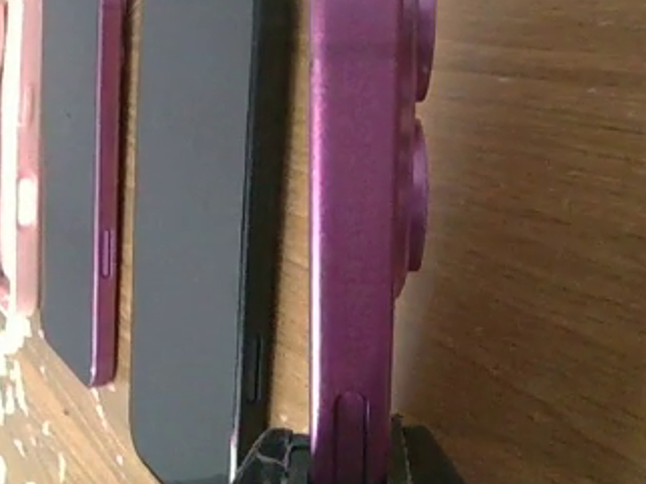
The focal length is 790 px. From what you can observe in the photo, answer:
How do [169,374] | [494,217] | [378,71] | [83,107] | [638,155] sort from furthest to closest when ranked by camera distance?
1. [83,107]
2. [169,374]
3. [494,217]
4. [638,155]
5. [378,71]

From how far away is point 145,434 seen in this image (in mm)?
239

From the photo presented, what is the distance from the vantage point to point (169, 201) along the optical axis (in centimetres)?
21.4

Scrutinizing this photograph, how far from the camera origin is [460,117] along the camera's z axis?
0.14 metres

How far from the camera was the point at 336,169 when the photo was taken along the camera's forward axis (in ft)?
0.22

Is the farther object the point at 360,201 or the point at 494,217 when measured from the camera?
the point at 494,217

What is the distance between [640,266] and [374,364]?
5.4cm

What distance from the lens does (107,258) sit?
269mm

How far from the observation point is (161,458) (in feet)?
0.75

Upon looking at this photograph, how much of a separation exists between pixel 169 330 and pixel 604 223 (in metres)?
0.14

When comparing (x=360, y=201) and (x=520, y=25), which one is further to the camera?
(x=520, y=25)

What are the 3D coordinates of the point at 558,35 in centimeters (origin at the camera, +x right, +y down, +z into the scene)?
(3.6, -3.1, 11.7)

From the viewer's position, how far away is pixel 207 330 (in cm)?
19.9

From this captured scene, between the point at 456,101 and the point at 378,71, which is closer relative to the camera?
the point at 378,71

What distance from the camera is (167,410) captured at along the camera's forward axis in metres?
0.22

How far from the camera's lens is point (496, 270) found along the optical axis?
130 millimetres

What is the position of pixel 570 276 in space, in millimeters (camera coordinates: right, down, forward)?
(37, 5, 118)

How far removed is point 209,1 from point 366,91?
0.440ft

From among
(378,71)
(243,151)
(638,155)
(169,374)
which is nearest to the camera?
(378,71)

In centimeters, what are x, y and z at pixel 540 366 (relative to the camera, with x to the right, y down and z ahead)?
(3.4, 1.9, 12.4)

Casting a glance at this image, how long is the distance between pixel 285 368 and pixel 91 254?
11.3 centimetres

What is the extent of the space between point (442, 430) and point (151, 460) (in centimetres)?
12.2

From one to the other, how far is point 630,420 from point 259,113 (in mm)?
101
